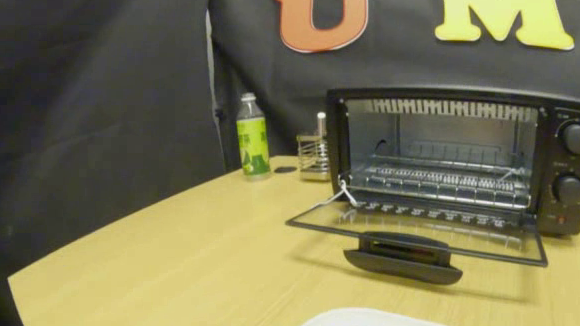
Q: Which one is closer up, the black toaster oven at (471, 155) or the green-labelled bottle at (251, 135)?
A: The black toaster oven
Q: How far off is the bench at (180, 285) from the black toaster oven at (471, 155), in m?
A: 0.509 meters
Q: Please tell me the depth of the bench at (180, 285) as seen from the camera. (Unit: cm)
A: 33.1 centimeters
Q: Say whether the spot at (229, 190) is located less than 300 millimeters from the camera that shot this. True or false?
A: False
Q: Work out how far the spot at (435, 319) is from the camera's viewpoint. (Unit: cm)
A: 21.3 centimeters
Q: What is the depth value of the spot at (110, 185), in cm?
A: 88.1 centimeters
